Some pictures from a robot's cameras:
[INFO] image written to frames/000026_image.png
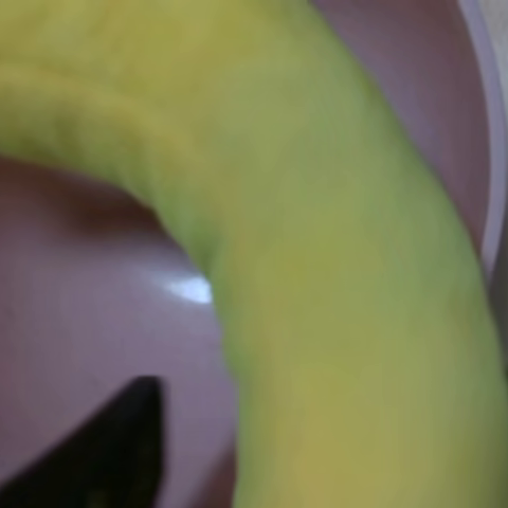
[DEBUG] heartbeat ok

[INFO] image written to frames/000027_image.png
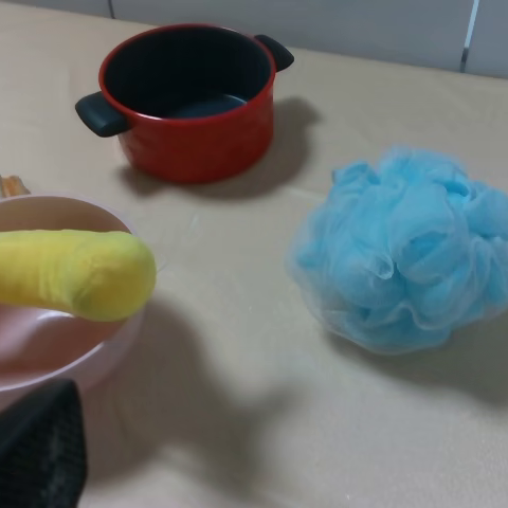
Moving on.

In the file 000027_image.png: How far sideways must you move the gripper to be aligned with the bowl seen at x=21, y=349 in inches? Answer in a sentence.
The TCP must translate sideways to align with the bowl seen at x=21, y=349, by 7 inches to the left.
